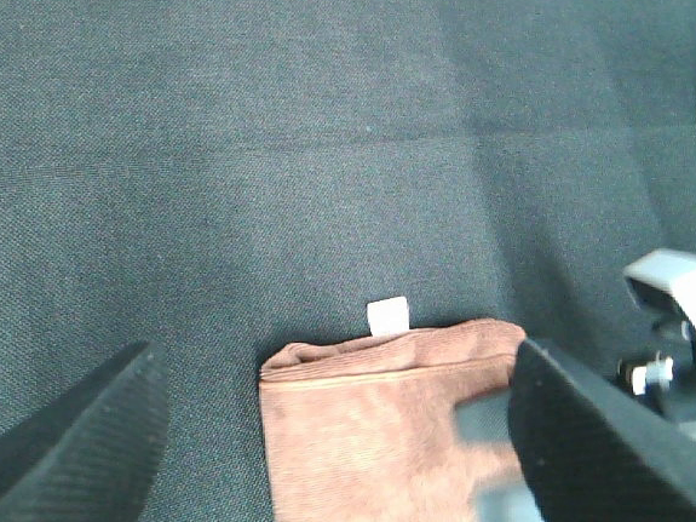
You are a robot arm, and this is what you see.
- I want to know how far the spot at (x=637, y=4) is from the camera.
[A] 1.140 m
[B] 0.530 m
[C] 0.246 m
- B
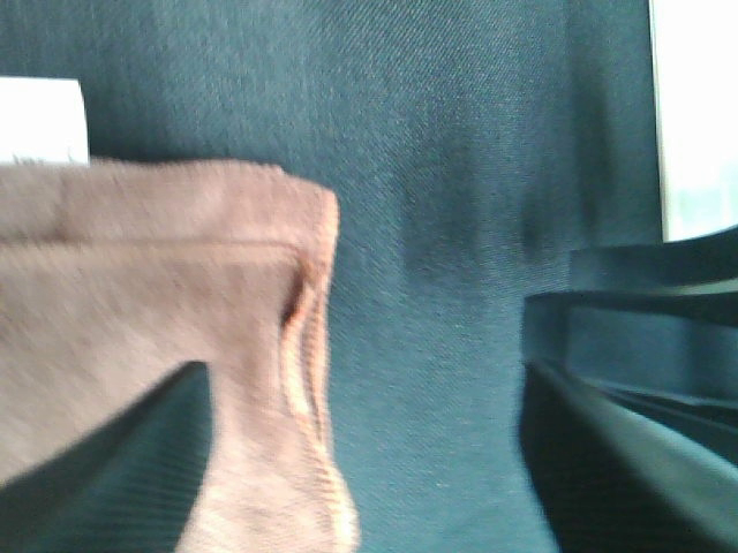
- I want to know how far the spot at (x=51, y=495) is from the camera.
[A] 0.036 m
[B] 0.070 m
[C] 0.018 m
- B
